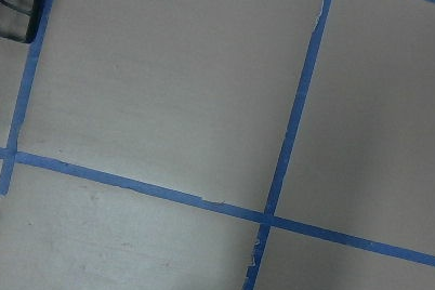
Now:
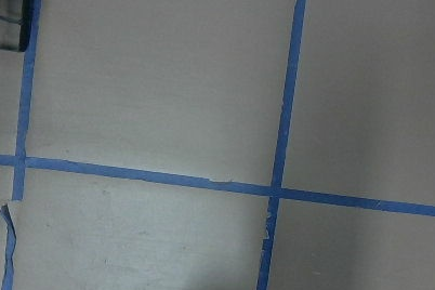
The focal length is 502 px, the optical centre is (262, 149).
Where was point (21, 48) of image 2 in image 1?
[27, 39]
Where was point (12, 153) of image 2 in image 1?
[3, 145]
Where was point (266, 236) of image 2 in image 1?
[252, 263]
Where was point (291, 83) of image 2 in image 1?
[298, 111]
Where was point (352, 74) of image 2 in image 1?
[360, 110]
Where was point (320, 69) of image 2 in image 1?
[329, 101]
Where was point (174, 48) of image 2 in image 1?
[184, 60]
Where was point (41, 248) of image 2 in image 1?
[19, 246]
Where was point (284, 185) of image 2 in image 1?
[276, 213]
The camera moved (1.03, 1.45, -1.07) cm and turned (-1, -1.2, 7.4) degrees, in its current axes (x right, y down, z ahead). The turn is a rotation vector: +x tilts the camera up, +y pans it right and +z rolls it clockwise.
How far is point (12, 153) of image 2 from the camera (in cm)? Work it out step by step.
Match in image 1: (3, 145)
Lens distortion: small
Without the rotation = (3, 145) rotated by (1, 1.2, -7.4) degrees = (17, 169)
Disparity in y = 169 - 153 = 16 px
Pixels from centre = 169 - 149 = 20 px
Depth = (focal length * move down - pixels from centre * move ahead) / disparity = (502 * 1.45 - 20 * (-1.07)) / 16 = (727.9 - (-21.4)) / 16 = 749.3 / 16 = 46.8 cm
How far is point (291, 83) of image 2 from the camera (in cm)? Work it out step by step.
Match in image 1: (298, 111)
Lens distortion: small
Without the rotation = (298, 111) rotated by (1, 1.2, -7.4) degrees = (303, 97)
Disparity in y = 97 - 83 = 14 px
Pixels from centre = 97 - 149 = -52 px
Depth = (focal length * move down - pixels from centre * move ahead) / disparity = (502 * 1.45 - (-52) * (-1.07)) / 14 = (727.9 - 55.64) / 14 = 672.26 / 14 = 48.0 cm
